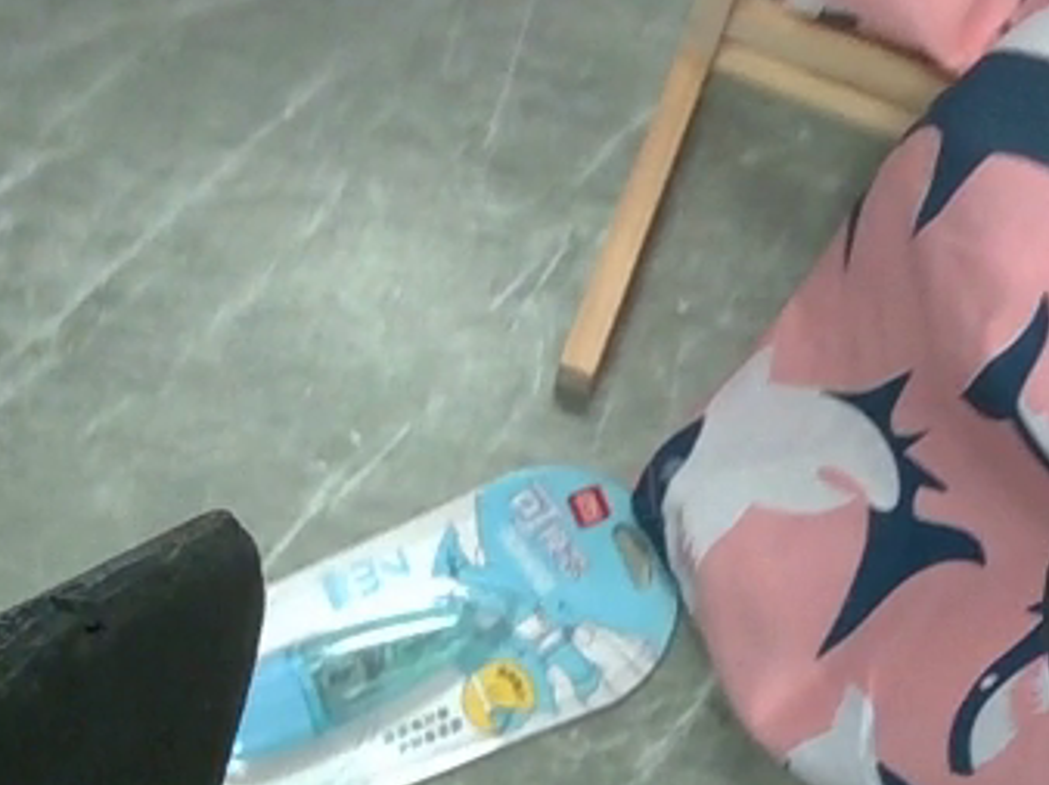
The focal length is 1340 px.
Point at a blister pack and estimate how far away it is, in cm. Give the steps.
Position in the image: (448, 643)
Endpoints: (373, 538), (468, 765)
Size in pixels = √((468 − 373)² + (765 − 538)²) = 246 px
Actual size ≈ 7.6 cm
Distance from the camera = focal length × actual size / size in pixels = 1340 × 7.6 / 246 = 41.4 cm
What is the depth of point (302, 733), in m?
0.402
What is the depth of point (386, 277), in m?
0.452
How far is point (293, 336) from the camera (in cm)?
44.0
